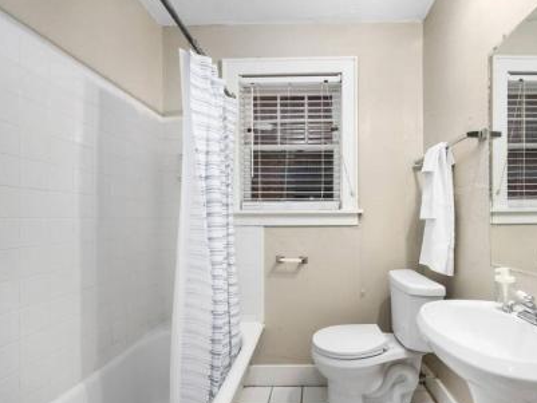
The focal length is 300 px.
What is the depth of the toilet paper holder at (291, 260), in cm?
188.8
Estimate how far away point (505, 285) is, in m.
1.09
